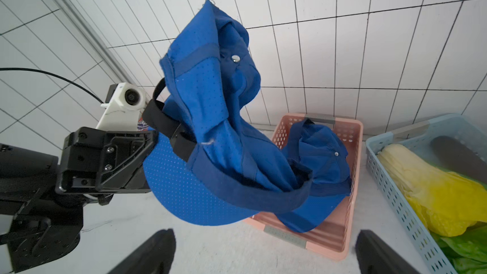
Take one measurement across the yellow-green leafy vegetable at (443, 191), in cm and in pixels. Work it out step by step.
Physical size ≈ 10.6 cm
Edges: (426, 227), (453, 171)
Size in pixels = sqrt((453 - 426)^2 + (227 - 171)^2) = 62 px
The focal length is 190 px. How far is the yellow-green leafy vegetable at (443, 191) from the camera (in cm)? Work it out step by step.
Distance = focal length * physical size / size in pixels = 190 * 10.6 / 62 = 32.5 cm
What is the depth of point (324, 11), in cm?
37.8
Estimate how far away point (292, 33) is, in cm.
43.2
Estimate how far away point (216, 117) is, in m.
0.143
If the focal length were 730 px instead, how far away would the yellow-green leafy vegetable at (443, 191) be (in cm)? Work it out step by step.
Distance = focal length * physical size / size in pixels = 730 * 10.6 / 62 = 124.8 cm
